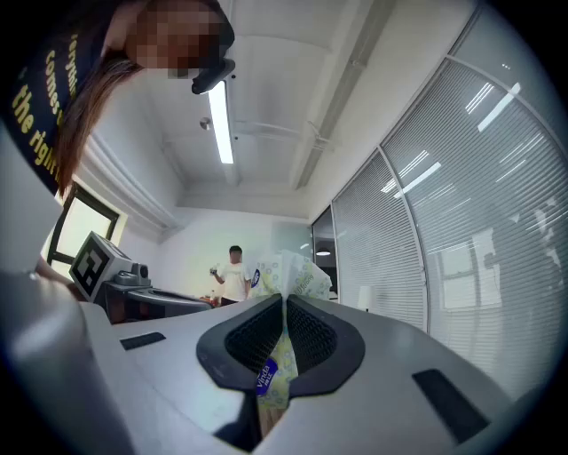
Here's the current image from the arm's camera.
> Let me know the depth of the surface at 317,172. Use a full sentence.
From the viewpoint of this photo, the surface at 317,172 is 258.9cm away.
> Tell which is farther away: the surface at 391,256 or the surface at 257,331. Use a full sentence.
Of the surface at 391,256 and the surface at 257,331, the one sitting further away is the surface at 391,256.
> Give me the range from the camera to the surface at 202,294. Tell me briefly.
The camera is separated from the surface at 202,294 by 208.4cm.
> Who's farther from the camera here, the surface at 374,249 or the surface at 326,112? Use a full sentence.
From the camera's viewpoint, the farther of the surface at 374,249 and the surface at 326,112 is the surface at 326,112.
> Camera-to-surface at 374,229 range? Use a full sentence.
In this image, the depth of the surface at 374,229 is roughly 116.9cm.
